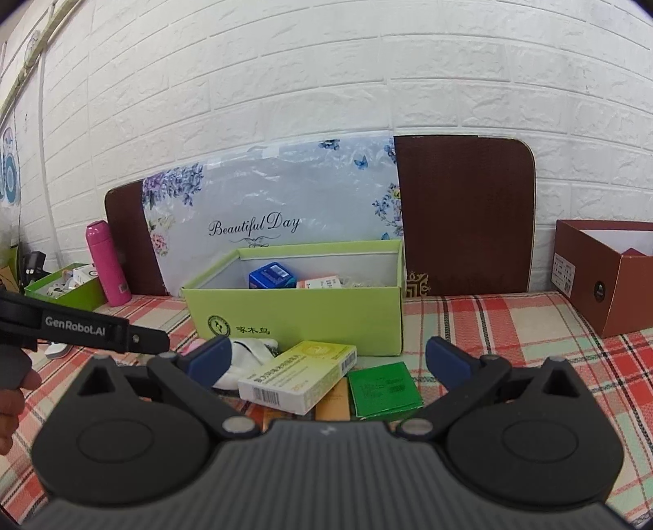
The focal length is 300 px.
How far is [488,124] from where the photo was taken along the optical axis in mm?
369

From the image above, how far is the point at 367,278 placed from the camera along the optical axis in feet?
1.52

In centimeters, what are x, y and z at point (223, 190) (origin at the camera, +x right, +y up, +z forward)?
(-17.3, 12.6, 47.4)

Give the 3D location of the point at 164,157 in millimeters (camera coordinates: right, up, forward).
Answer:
(-320, 213, 506)

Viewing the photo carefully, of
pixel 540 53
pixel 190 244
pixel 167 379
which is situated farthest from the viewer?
pixel 190 244

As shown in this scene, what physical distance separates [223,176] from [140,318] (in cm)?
30.8

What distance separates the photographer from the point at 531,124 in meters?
0.35

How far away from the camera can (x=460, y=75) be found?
1.157 ft

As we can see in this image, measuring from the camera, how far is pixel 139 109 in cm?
48.0

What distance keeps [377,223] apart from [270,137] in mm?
220

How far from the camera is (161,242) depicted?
0.54 meters

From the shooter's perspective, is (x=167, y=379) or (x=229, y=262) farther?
(x=229, y=262)

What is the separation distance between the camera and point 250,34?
15.39 inches

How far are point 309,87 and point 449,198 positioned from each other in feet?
0.88

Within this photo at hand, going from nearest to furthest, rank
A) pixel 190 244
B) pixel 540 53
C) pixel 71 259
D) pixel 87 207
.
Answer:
pixel 540 53 < pixel 190 244 < pixel 87 207 < pixel 71 259

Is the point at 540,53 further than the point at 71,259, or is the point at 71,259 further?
the point at 71,259

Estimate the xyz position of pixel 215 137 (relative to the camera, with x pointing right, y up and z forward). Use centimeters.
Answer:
(-19.7, 22.4, 47.2)

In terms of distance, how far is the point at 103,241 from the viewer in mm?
528

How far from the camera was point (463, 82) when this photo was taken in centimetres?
35.6

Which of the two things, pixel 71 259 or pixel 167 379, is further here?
pixel 71 259

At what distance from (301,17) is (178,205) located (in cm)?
39.5

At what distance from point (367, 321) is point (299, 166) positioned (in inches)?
9.94

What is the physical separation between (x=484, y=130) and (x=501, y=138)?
0.03 m
